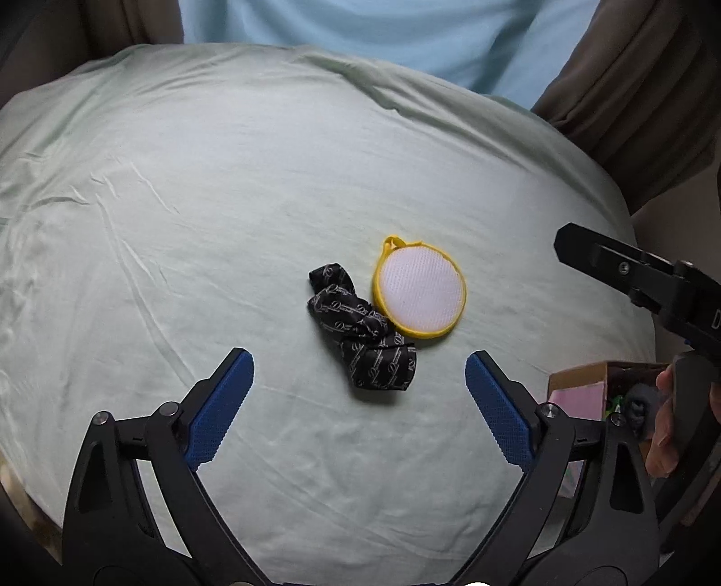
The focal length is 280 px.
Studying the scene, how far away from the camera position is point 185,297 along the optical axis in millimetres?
256

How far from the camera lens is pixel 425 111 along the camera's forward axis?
450 millimetres

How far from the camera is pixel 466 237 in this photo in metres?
0.380

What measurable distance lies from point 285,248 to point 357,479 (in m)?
0.263

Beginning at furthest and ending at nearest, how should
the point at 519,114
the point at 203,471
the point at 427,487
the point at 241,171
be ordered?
1. the point at 519,114
2. the point at 241,171
3. the point at 427,487
4. the point at 203,471

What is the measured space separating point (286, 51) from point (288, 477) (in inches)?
31.20

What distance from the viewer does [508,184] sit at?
0.444 m

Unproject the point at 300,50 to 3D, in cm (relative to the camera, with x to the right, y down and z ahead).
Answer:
(-13.6, -54.7, 47.4)

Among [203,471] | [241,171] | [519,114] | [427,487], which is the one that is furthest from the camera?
[519,114]

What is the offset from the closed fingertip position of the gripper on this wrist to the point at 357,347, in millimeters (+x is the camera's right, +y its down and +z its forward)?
(0, 26, 116)

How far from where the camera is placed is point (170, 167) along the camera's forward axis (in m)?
0.316

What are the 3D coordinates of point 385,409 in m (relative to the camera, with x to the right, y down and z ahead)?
(0.028, 0.132, 0.259)

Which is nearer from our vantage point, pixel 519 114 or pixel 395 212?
pixel 395 212

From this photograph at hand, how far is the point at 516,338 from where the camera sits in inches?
13.01

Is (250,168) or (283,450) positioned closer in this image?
(283,450)

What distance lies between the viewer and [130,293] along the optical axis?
0.777 feet

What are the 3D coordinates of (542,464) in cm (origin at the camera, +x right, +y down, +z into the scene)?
(4.8, 4.8, 4.8)

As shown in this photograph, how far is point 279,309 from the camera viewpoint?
0.908 ft

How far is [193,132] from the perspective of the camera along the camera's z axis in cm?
35.3

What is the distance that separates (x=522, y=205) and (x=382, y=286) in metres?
0.341

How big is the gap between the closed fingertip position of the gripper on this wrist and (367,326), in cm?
11.6

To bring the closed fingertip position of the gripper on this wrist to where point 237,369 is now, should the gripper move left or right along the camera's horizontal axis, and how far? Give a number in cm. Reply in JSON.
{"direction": "left", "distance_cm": 4.7}

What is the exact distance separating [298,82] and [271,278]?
1.469 ft

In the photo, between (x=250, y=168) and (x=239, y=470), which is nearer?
(x=239, y=470)

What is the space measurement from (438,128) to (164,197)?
0.484m

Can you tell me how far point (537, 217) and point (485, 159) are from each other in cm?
14.7

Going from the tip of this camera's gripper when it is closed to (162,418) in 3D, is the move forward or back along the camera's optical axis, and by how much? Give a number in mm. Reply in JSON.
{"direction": "back", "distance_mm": 69}
